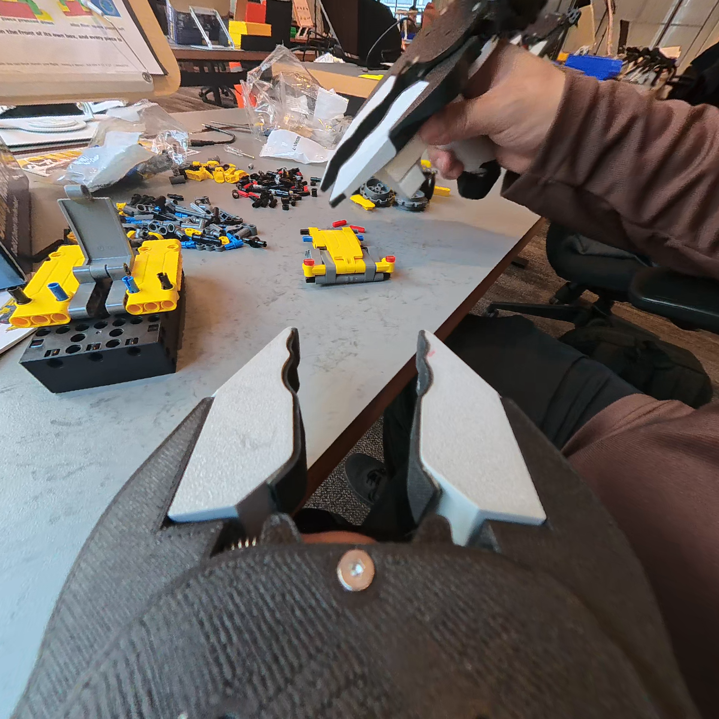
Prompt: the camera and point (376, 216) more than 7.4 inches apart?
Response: Yep

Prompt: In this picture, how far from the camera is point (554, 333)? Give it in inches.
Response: 50.8 inches

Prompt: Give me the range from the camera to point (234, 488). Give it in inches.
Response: 2.6 inches

